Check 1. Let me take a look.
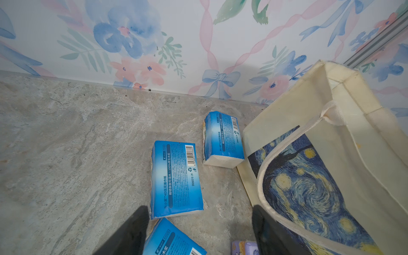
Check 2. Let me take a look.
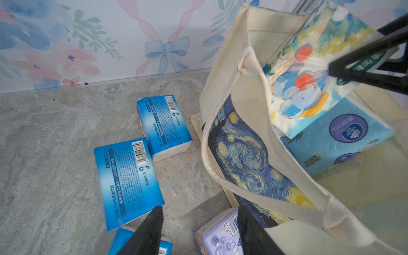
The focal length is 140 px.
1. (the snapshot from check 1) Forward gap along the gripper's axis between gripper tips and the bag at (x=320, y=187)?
117 millimetres
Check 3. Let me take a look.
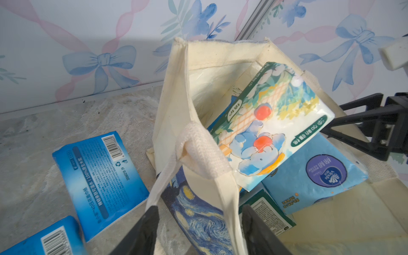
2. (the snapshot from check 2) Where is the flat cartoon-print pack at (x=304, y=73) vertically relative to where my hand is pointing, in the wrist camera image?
up: 65 millimetres
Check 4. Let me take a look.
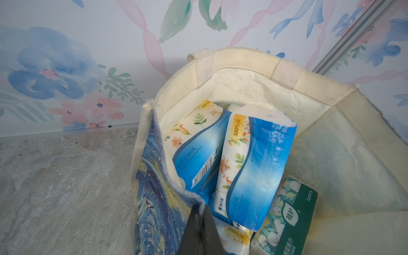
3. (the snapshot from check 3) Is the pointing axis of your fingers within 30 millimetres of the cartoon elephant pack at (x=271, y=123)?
nope
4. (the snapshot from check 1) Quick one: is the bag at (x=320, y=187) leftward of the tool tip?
nope
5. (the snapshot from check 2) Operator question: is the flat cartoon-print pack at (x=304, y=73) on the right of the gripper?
yep
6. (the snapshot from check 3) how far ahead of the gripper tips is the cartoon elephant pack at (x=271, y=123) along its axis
74 millimetres
